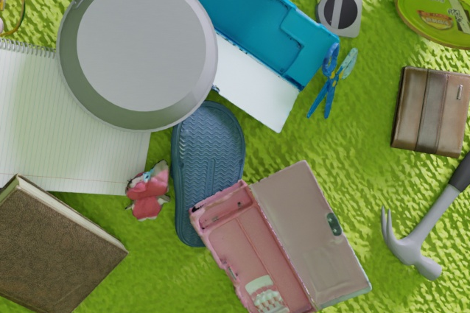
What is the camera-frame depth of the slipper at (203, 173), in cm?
92.7
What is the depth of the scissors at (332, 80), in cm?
92.6
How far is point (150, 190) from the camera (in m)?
0.895
